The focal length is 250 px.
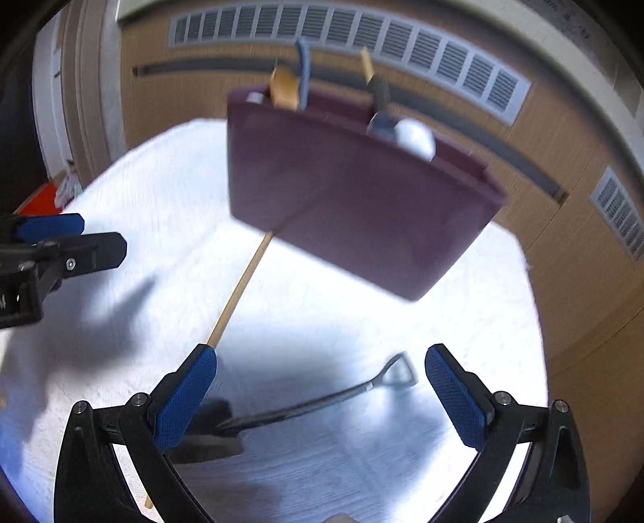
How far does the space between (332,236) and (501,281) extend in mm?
210

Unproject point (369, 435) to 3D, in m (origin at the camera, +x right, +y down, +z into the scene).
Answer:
(0.027, 0.091, 0.115)

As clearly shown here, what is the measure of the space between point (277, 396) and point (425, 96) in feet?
1.176

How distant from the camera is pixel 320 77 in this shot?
271 millimetres

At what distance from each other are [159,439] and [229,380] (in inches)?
2.75

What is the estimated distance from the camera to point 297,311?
0.157 metres

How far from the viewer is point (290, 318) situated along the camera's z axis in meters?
0.153

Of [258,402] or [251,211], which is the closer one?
[258,402]

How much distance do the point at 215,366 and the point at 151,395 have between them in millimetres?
42

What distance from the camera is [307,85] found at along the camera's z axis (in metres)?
0.158

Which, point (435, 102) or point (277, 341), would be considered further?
point (435, 102)

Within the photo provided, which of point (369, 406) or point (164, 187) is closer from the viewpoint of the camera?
point (369, 406)

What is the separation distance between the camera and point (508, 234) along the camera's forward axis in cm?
31.2

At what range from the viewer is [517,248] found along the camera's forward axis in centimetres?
29.0

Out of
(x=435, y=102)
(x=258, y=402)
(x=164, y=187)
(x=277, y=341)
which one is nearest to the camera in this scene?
(x=258, y=402)

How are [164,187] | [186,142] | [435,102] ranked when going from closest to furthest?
1. [164,187]
2. [435,102]
3. [186,142]

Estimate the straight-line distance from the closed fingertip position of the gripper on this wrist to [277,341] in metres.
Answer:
0.030

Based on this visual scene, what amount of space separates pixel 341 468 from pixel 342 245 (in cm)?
14.0

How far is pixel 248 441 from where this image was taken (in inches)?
4.01

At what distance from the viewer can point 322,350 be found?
144mm

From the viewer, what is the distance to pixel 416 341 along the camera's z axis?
0.525ft

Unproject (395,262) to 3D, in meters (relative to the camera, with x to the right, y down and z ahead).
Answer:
(0.050, -0.007, 0.160)

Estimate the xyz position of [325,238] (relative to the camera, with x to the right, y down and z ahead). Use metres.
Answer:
(0.003, -0.024, 0.170)

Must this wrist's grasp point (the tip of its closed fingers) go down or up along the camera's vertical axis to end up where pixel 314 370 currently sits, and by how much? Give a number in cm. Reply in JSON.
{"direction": "down", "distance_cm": 2.0}

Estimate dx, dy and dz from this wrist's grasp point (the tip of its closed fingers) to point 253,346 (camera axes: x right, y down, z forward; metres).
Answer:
(-0.040, 0.006, 0.007)

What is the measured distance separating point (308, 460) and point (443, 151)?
22.2 centimetres

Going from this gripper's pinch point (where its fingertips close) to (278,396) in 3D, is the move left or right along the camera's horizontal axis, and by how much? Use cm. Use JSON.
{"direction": "left", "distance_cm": 2.4}
